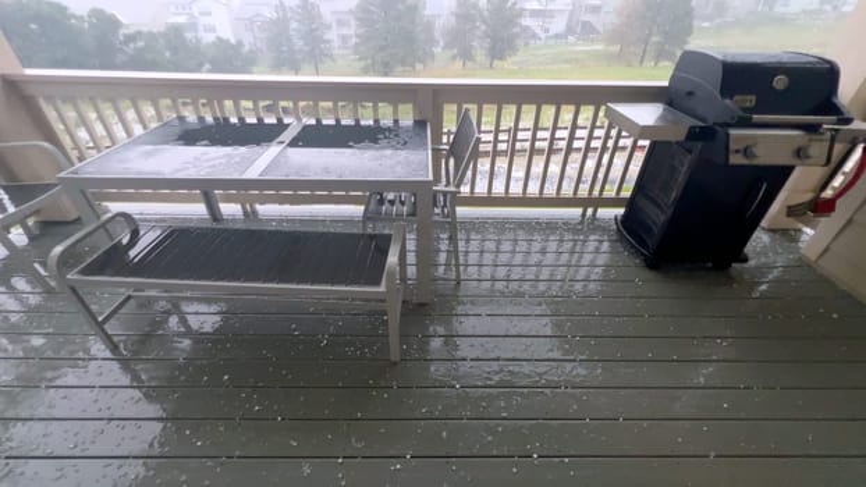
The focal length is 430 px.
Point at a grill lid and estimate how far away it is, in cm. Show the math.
Position in the image: (758, 89)
Endpoints: (668, 84), (836, 93)
Apparent size = sqrt((836 - 668)^2 + (93 - 84)^2) = 168 px
Physical size: about 62.9 cm
Distance from the camera = focal length * physical size / apparent size = 430 * 62.9 / 168 = 161.0 cm
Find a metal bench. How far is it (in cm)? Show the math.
Position in the image: (233, 266)
Endpoints: (49, 260), (405, 269)
Apparent size = sqrt((405 - 49)^2 + (269 - 260)^2) = 356 px
Physical size: about 133.7 cm
Distance from the camera = focal length * physical size / apparent size = 430 * 133.7 / 356 = 161.5 cm
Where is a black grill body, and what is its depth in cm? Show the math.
Position in the image: (703, 171)
Endpoints: (648, 263), (790, 54)
Apparent size = sqrt((790 - 648)^2 + (263 - 54)^2) = 253 px
Physical size: about 109.2 cm
Distance from the camera = focal length * physical size / apparent size = 430 * 109.2 / 253 = 185.6 cm
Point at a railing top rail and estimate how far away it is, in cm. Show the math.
Position in the image: (332, 86)
Endpoints: (3, 75), (666, 86)
Apparent size = sqrt((666 - 3)^2 + (86 - 75)^2) = 663 px
Physical size: about 320.8 cm
Distance from the camera = focal length * physical size / apparent size = 430 * 320.8 / 663 = 208.1 cm
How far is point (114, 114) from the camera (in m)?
2.236
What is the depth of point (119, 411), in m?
1.462
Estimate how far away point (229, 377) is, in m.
1.577
